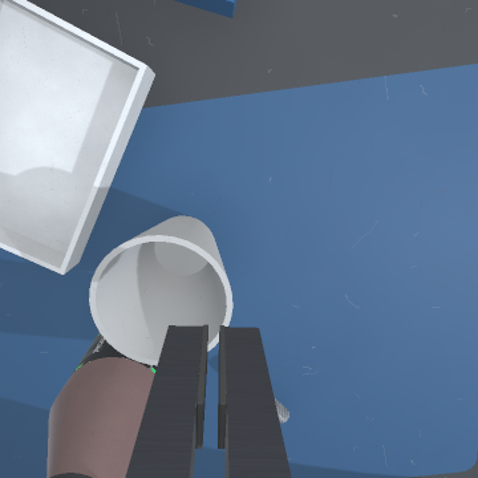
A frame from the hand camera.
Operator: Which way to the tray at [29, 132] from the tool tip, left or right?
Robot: left
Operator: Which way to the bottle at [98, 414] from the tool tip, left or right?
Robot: left
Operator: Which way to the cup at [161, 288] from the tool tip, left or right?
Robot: left
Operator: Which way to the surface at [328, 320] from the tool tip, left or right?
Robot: right
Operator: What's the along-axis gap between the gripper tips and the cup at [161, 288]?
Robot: about 11.1 cm
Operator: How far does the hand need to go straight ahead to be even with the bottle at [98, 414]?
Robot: about 1.5 cm
